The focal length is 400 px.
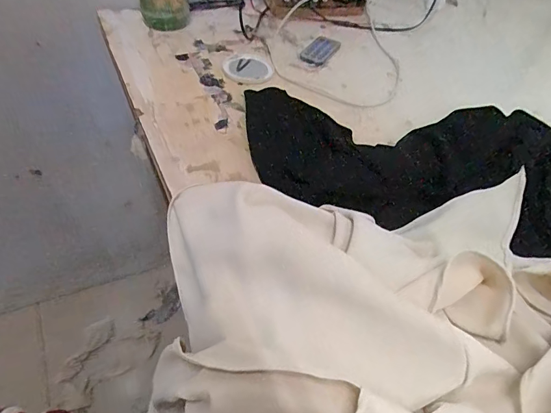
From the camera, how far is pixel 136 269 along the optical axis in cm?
116.5

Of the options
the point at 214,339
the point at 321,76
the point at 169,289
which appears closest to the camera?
the point at 214,339

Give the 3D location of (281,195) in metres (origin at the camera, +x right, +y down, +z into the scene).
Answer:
(0.006, -0.011, 0.376)

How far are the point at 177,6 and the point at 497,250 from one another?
0.61 meters

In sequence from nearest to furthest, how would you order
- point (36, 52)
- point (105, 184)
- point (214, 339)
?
point (214, 339) → point (36, 52) → point (105, 184)

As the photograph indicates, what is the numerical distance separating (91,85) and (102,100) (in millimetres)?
46

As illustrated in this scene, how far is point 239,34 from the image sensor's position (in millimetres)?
646

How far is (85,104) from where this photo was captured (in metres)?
0.82

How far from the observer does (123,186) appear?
40.33 inches

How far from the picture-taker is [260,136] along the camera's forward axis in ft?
1.58

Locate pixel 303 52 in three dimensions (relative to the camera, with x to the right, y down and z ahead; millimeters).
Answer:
(43, -241, 631)

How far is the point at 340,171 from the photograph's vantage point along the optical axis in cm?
44.6

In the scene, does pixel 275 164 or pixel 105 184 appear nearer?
pixel 275 164

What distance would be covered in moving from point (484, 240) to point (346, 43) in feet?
1.41

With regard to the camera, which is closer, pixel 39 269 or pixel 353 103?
pixel 353 103

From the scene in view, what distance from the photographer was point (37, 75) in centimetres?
74.5

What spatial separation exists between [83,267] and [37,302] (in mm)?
148

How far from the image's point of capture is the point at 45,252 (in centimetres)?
106.6

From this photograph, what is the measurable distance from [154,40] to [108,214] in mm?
582

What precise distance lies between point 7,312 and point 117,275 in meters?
0.28

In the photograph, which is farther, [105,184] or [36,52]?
[105,184]

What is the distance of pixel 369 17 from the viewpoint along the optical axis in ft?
2.41

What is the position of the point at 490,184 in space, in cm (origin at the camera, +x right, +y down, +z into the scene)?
(23.5, -2.5, 44.1)
